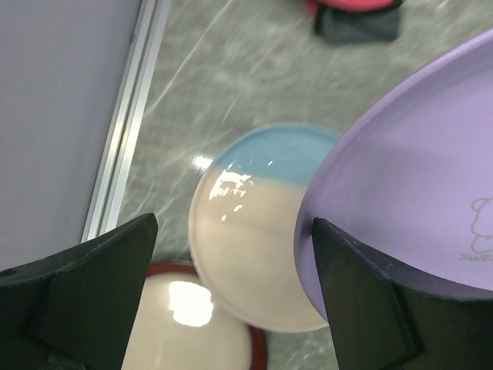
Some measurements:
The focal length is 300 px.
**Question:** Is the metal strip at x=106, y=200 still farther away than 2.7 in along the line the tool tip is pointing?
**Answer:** Yes.

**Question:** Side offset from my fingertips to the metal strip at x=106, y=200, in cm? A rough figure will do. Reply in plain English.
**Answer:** Relative to the jaws, the side-to-side position of the metal strip at x=106, y=200 is 16 cm to the left.

